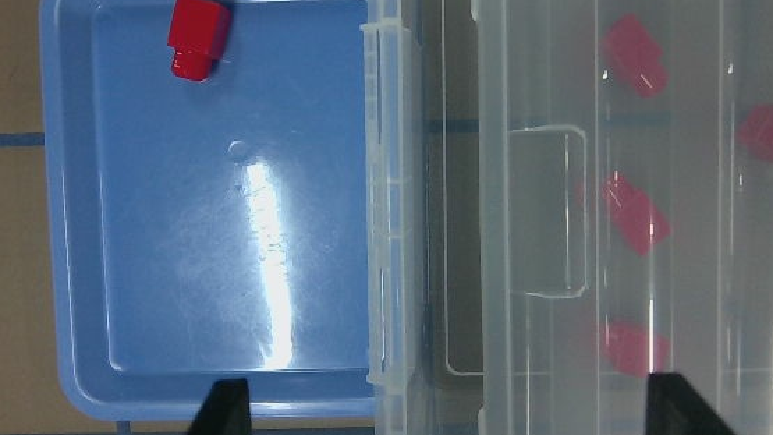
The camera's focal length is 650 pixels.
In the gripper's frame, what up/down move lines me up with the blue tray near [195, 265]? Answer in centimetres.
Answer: down: 6.4
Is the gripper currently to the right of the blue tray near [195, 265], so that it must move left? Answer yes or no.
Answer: yes
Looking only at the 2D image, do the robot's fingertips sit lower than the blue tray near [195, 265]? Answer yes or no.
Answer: yes
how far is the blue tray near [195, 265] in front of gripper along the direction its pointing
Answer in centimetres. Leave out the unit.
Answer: 33.2
